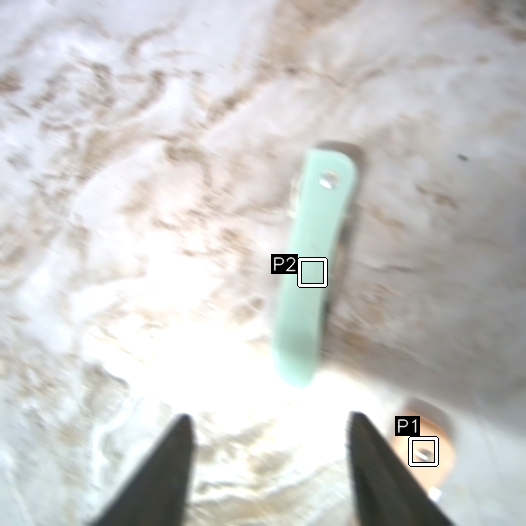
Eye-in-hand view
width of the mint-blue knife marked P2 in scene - 0.025 m
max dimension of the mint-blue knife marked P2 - 0.102 m
